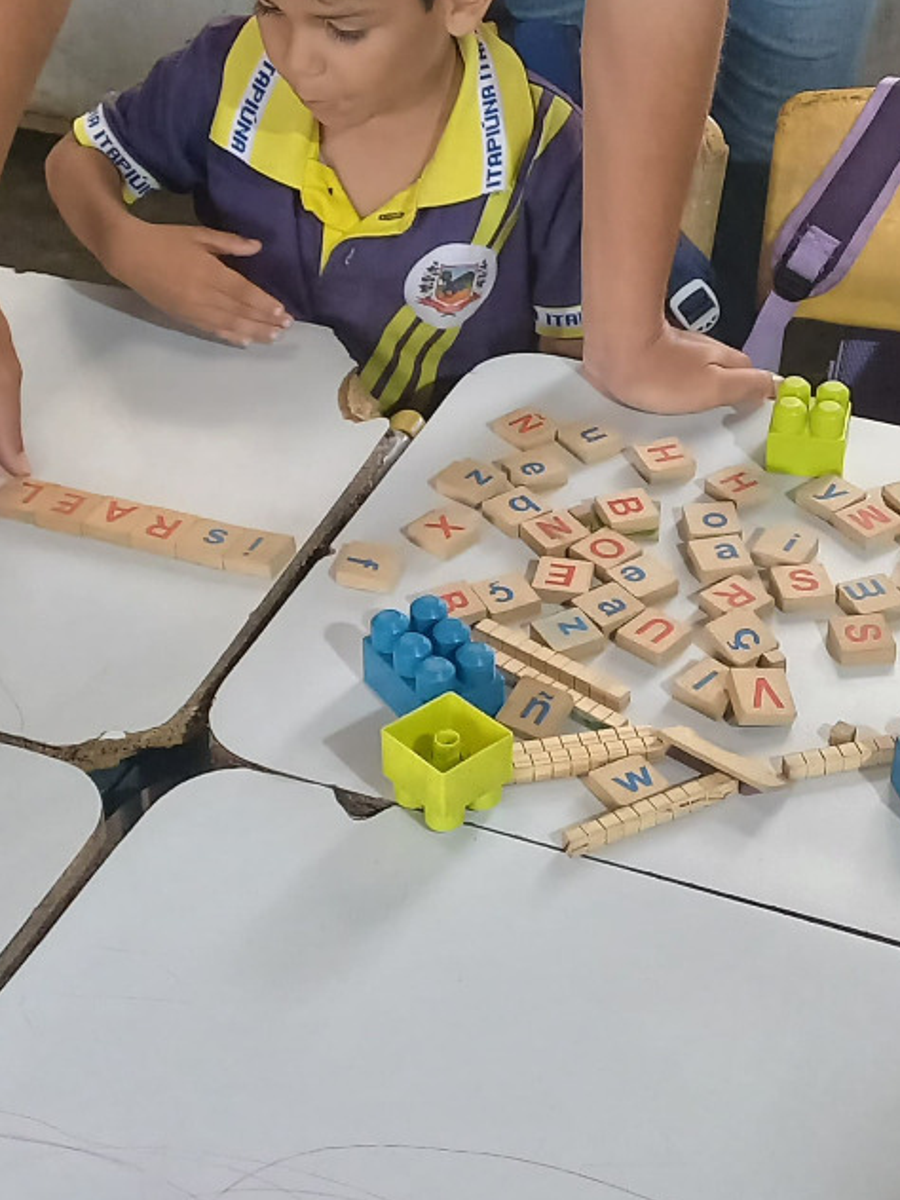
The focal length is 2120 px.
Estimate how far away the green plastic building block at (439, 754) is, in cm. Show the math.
Edge pixels: (447, 694), (447, 831)
Real size ≈ 7.1 cm
Apparent size = 831 - 694 = 137 px
Distance from the camera = focal length × real size / apparent size = 2120 × 7.1 / 137 = 109.9 cm
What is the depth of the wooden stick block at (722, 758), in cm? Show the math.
Edge pixels: (662, 735), (786, 784)
Real size ≈ 7.1 cm
Apparent size = √((786 - 662)² + (784 - 735)²) = 133 px
Distance from the camera = focal length × real size / apparent size = 2120 × 7.1 / 133 = 113.2 cm
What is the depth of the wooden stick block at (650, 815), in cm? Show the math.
Edge pixels: (562, 847), (732, 778)
Real size ≈ 9.4 cm
Apparent size = √((732 - 562)² + (847 - 778)²) = 183 px
Distance from the camera = focal length × real size / apparent size = 2120 × 9.4 / 183 = 108.9 cm
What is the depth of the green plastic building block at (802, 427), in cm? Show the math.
Edge pixels: (805, 379), (805, 478)
Real size ≈ 6.4 cm
Apparent size = 478 - 379 = 99 px
Distance from the camera = focal length × real size / apparent size = 2120 × 6.4 / 99 = 137.1 cm
